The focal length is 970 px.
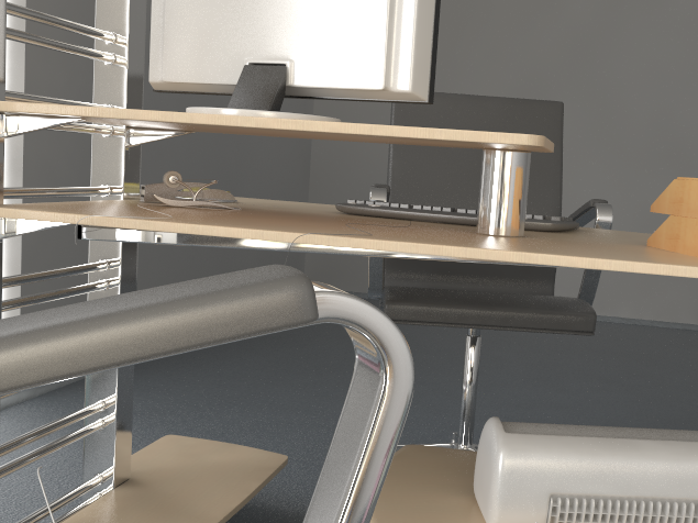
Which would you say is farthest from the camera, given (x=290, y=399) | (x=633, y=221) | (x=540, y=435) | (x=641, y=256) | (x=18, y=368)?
(x=633, y=221)

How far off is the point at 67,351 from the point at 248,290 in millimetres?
74

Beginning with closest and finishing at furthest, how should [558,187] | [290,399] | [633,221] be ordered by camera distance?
[558,187] < [290,399] < [633,221]

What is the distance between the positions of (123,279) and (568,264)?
3.37 ft

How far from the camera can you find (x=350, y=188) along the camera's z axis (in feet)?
19.9

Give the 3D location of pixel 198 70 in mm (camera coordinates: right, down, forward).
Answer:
(-246, -313, 1632)

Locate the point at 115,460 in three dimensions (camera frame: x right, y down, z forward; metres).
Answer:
(-0.48, 0.41, 2.03)

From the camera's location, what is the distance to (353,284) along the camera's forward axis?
6.12 metres

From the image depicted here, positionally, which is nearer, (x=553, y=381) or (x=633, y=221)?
(x=553, y=381)

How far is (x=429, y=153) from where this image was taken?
8.81 ft

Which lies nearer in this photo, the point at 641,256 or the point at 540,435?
the point at 641,256

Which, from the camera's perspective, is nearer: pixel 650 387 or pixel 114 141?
pixel 114 141

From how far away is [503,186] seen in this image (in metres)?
1.57

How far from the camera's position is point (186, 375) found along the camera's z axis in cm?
370

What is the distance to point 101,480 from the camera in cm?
203

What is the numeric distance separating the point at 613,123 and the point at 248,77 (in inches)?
175

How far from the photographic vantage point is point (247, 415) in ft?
10.4

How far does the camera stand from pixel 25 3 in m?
3.09

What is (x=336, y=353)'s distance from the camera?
428cm

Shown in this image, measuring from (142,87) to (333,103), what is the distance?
4.11 meters

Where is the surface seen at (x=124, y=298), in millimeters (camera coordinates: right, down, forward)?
(-91, 15, 403)

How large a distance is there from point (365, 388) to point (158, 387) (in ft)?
10.3

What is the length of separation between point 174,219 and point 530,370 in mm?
2900
